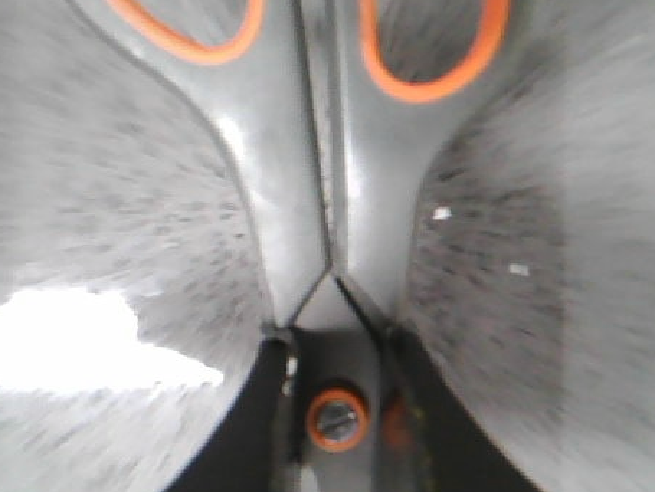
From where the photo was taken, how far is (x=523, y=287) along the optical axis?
0.180 metres

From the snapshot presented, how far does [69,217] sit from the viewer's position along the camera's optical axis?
17.5 cm

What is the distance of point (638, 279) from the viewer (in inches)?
7.14

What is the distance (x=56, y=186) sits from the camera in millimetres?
174

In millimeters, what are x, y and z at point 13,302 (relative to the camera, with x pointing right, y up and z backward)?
(-77, -14, -176)

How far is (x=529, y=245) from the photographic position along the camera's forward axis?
0.179 metres

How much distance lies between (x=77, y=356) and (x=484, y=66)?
0.128 meters

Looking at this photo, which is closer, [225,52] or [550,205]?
[225,52]

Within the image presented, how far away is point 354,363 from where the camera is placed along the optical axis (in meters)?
0.104

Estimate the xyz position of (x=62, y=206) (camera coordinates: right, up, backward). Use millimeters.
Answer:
(-65, 10, -175)

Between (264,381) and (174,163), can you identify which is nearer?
(264,381)

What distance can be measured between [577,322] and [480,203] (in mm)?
39

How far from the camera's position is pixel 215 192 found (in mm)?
175

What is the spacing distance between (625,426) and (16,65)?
0.177 m

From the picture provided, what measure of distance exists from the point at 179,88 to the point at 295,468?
5.1 cm

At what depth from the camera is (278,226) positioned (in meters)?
0.101

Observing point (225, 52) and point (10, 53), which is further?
point (10, 53)

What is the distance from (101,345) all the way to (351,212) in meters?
0.103

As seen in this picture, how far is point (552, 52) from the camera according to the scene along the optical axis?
0.175 meters

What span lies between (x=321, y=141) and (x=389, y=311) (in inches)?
2.54

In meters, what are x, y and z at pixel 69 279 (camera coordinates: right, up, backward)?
(-0.064, -0.008, -0.176)
